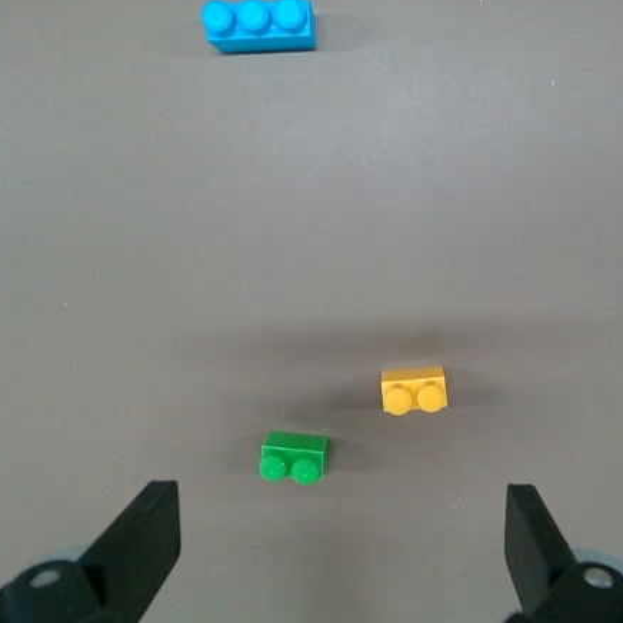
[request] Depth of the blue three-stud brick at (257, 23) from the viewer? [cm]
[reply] 47.3 centimetres
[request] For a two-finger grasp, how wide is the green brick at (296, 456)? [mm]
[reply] 64 millimetres
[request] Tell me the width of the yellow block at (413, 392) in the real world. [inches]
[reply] 1.6 inches
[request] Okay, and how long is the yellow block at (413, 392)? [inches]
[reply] 2.4 inches
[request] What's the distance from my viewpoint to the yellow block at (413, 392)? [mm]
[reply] 538 millimetres
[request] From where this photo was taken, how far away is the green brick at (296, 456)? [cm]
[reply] 53.1 centimetres
